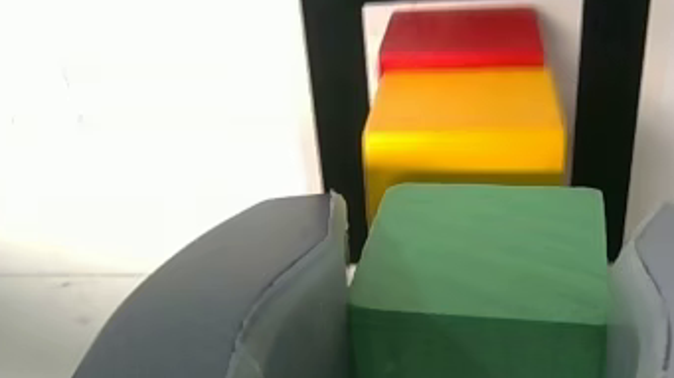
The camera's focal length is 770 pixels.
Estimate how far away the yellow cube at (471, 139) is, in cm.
15.7
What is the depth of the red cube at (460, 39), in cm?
19.5
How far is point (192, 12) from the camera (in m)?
0.229
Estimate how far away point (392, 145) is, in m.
0.162
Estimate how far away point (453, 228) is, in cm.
13.1
